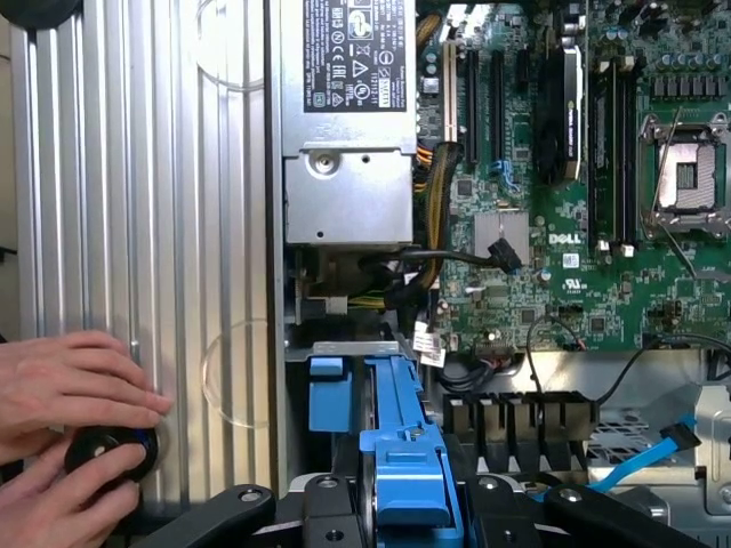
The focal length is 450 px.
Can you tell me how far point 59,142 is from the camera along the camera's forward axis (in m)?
0.393

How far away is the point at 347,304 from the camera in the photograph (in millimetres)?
295

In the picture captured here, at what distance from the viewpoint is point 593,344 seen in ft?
1.228

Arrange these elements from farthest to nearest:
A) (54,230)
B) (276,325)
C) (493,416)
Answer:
(54,230) → (493,416) → (276,325)

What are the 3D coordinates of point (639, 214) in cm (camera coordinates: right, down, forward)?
(22.7, -5.4, 36.9)

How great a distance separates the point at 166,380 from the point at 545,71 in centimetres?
40.2

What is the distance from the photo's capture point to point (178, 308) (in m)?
0.397

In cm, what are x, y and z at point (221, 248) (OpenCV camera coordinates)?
(-12.7, -2.7, 39.6)

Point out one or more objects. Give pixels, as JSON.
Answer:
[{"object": "blue carrier", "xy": [401, 457]}]

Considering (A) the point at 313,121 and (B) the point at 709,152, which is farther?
(B) the point at 709,152

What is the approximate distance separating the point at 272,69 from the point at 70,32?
0.298 m

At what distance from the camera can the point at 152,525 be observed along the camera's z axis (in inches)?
14.74

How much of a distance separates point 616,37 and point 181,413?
1.596 feet

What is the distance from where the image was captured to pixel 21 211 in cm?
39.3

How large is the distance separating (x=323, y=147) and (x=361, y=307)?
4.54 inches

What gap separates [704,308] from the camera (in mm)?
374

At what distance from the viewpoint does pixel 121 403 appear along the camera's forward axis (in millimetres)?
355

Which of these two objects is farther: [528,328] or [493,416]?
[528,328]
